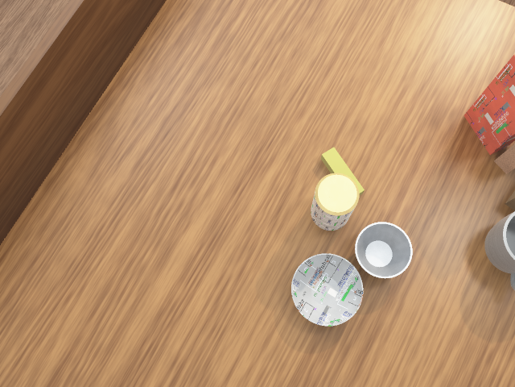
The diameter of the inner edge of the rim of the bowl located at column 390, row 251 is 8.4 cm.
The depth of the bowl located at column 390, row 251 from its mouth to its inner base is 4.1 cm.
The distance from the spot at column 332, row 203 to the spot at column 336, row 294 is 17.2 cm.
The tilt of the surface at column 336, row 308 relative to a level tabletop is 41°.
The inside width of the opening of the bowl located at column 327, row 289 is 11.0 cm.
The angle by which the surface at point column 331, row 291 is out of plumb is 90°.
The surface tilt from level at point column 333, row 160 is 1°.
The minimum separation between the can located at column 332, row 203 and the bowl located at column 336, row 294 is 4.4 cm.
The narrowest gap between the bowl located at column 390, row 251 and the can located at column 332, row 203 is 2.8 cm.
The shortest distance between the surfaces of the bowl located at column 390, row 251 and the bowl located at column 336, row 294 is 1.0 cm.
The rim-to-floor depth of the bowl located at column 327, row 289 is 3.4 cm.
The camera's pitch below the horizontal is 74°.
